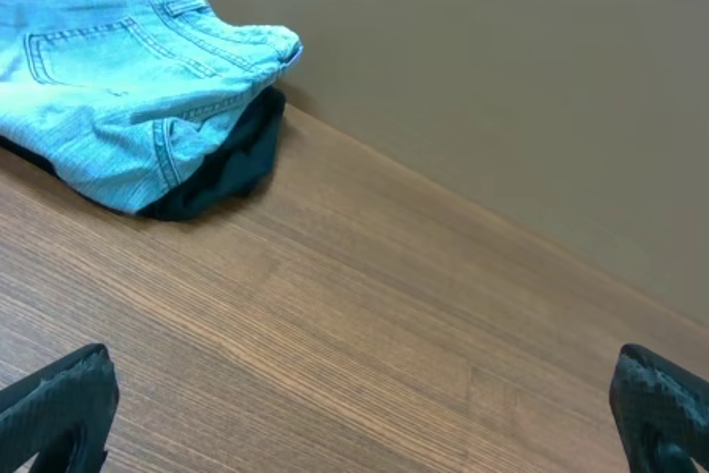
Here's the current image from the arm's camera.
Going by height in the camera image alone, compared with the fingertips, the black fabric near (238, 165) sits higher.
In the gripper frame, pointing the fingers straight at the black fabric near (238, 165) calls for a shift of 107 mm to the left and 96 mm down.
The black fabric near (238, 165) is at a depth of 423 mm.
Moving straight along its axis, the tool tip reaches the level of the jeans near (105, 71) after 367 mm.
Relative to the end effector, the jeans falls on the left.
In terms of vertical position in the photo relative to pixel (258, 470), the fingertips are further up.
